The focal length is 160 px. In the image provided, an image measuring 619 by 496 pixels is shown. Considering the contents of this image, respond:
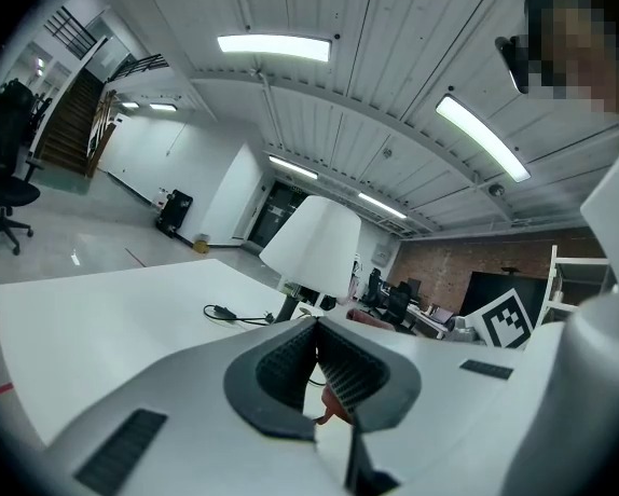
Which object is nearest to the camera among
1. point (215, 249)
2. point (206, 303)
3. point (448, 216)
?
point (206, 303)

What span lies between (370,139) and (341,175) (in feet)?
4.54

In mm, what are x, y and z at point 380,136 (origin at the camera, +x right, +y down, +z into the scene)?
(1021, -1613, 1939)

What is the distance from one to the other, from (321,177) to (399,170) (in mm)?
2099

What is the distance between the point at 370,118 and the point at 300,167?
190.7cm

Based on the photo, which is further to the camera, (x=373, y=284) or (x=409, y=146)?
(x=373, y=284)

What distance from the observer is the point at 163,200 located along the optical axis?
259.9 centimetres

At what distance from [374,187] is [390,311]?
101.46 inches

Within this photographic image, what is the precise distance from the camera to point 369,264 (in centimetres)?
433.1

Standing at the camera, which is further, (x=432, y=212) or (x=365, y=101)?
(x=432, y=212)

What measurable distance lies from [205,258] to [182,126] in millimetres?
3209

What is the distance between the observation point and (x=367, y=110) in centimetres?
151.1

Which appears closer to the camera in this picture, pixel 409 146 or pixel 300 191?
pixel 409 146

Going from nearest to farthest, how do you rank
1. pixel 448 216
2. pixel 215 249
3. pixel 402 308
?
1. pixel 402 308
2. pixel 448 216
3. pixel 215 249

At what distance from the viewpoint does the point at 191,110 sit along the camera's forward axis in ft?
8.78

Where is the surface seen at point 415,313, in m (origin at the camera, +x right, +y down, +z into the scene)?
(1.944, 1.226, 2.578)

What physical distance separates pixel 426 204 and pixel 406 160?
1264 mm

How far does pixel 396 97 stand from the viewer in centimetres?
123.6

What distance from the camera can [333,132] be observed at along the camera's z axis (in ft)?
7.50

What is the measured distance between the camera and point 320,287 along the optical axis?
28.1cm

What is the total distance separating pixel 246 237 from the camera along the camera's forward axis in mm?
4885

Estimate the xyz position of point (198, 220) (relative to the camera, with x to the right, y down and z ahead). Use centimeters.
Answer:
(-213.3, -51.1, 277.4)

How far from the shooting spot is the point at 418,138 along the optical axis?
1504 millimetres
